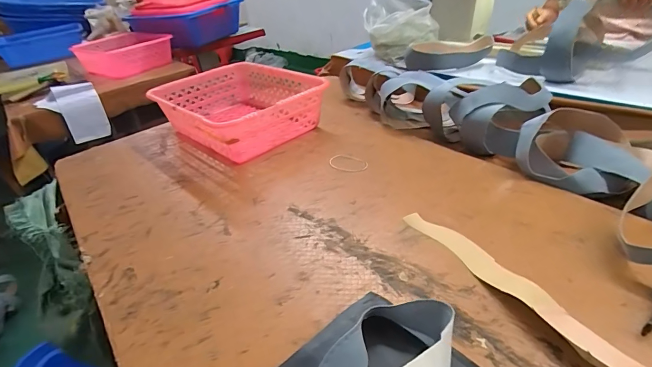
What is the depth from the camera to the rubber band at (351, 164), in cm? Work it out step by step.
Edge pixels: (329, 159), (367, 168)
Physical size parallel to the image plane ≈ 8.4 cm
Size in the image = √((367 - 329)² + (168 - 159)²) = 39 px
Focal length ≈ 370 px
Depth = focal length · physical size / size in the image = 370 · 8.4 / 39 = 79.7 cm
